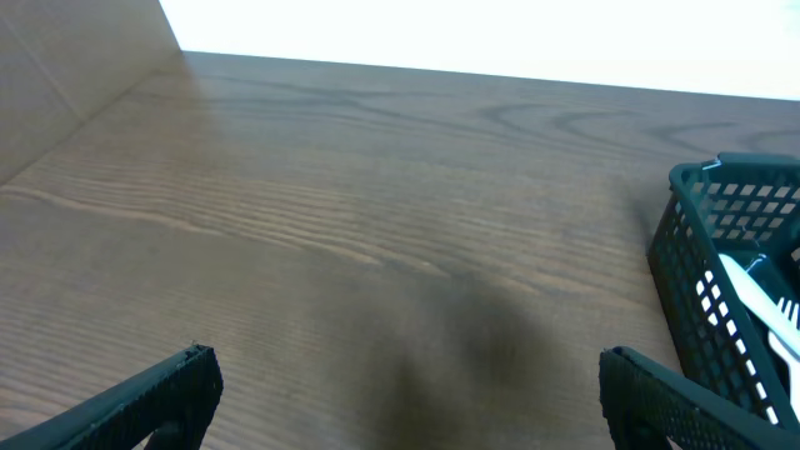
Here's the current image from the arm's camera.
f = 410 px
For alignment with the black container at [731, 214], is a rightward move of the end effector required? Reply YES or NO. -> YES
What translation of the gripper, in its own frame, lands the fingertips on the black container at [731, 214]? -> right 262 mm / down 60 mm / forward 221 mm
